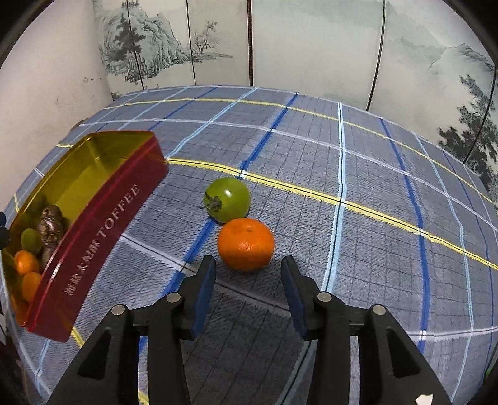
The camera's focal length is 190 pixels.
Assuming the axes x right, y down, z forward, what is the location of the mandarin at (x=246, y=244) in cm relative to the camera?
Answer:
(-0.1, 2.0, 11.5)
